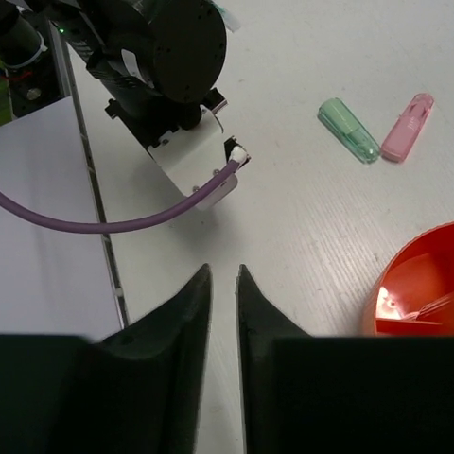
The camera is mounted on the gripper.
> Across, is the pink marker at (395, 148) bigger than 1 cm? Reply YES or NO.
YES
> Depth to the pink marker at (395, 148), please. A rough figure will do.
37 cm
